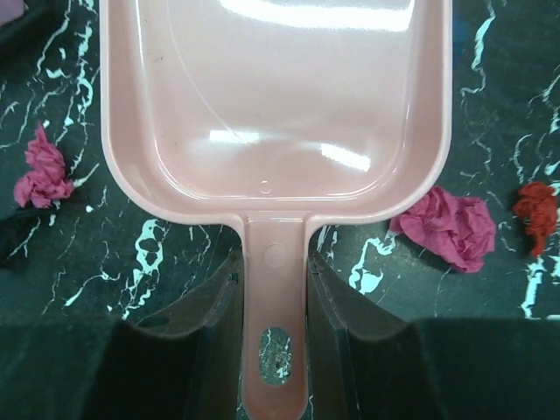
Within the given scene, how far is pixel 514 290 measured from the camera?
0.807 feet

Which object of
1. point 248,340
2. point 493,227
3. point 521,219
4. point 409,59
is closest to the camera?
point 248,340

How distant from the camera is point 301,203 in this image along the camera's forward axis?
166 millimetres

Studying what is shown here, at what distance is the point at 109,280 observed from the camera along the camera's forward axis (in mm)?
273

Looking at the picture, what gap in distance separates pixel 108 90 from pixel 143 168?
3.4 centimetres

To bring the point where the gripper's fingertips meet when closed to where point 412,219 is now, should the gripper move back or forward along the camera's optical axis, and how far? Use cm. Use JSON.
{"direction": "forward", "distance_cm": 8.6}

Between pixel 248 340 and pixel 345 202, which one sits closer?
pixel 248 340

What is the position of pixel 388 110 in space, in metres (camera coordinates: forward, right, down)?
(0.164, 0.052, -0.049)

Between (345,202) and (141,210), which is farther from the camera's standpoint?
(141,210)

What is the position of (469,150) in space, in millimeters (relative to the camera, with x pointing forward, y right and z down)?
(265, 147, -49)

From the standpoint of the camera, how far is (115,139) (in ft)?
0.46

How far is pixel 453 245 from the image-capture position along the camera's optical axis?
232 mm

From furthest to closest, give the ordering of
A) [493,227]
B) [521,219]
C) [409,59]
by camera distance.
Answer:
[521,219] → [493,227] → [409,59]

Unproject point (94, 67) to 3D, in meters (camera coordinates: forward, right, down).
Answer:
(0.305, -0.167, -0.131)

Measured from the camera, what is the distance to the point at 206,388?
60mm

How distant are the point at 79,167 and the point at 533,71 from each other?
1.252ft

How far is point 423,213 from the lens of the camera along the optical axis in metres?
0.23

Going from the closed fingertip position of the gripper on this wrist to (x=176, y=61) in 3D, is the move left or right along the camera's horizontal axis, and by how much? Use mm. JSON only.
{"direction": "left", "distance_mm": 48}

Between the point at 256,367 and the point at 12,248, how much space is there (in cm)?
26.2

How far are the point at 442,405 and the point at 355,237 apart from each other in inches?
9.23

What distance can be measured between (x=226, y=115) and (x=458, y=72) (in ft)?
0.70

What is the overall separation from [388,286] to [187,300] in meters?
0.20

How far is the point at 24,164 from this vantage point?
295mm

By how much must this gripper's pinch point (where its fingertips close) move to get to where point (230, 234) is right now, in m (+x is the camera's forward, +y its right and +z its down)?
(0.121, -0.038, -0.004)

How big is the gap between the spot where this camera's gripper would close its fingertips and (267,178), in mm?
42

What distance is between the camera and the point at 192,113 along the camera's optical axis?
0.539 ft

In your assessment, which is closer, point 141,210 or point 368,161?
point 368,161
